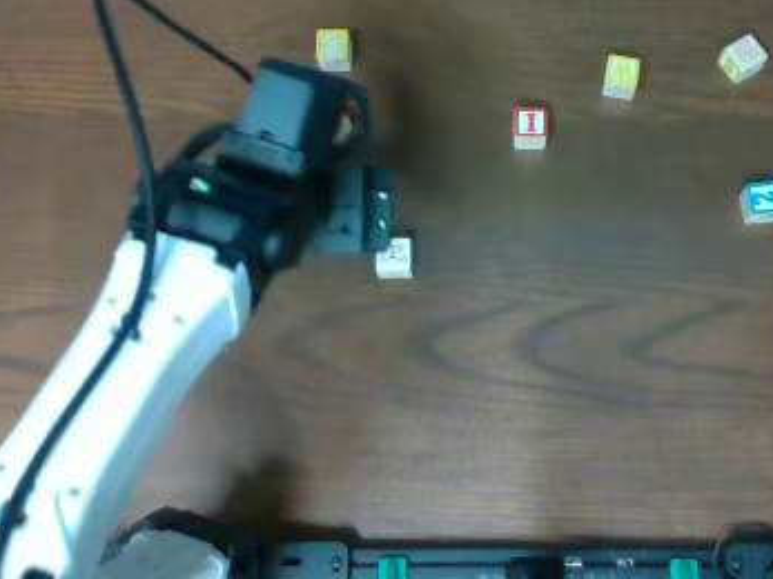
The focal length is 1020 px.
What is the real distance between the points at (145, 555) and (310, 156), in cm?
26.4
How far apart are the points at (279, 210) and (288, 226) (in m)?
0.010
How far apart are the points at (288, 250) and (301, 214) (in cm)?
2.1
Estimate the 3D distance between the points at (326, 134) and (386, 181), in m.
0.127
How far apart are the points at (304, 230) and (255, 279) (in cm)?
5.1
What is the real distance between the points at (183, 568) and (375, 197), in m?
0.274
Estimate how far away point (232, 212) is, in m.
0.533
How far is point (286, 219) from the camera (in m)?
0.549
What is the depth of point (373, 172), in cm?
74.5
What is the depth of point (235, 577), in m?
0.689
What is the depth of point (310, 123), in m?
0.613
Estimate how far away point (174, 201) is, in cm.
53.3
